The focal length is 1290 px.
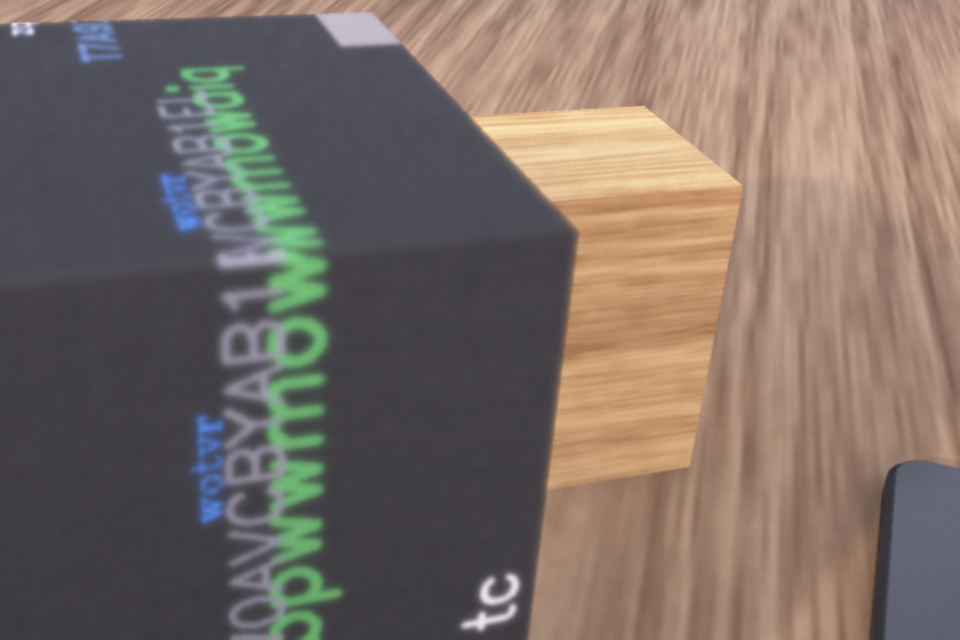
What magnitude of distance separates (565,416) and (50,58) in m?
0.163

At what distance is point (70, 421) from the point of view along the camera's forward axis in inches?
4.95

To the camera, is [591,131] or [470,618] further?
[591,131]

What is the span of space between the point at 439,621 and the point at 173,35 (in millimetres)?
88

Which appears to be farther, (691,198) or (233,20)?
(691,198)

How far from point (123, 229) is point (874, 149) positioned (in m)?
0.449

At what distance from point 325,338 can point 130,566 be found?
3.3 cm

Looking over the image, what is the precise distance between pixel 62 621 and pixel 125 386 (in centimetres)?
3.0

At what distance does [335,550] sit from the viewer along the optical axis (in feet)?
0.477

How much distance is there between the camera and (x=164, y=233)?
12.6cm

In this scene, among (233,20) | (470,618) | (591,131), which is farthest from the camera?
(591,131)

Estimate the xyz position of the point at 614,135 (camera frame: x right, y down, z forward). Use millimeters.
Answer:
(32, -44, 305)

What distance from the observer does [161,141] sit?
14.6cm

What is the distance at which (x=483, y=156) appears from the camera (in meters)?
0.150

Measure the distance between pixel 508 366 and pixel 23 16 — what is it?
20.50 inches

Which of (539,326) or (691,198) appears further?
(691,198)

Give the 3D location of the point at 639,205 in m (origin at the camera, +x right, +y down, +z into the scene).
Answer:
(0.034, -0.025, 0.277)

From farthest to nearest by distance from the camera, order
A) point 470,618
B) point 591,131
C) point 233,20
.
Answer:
point 591,131
point 233,20
point 470,618

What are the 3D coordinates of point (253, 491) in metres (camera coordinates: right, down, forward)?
(-0.024, 0.018, 0.137)

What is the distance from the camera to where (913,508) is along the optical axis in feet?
0.985

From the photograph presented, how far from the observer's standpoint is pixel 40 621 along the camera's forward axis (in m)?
0.136

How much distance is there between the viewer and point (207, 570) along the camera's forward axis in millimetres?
141

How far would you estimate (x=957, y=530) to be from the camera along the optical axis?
0.965 feet
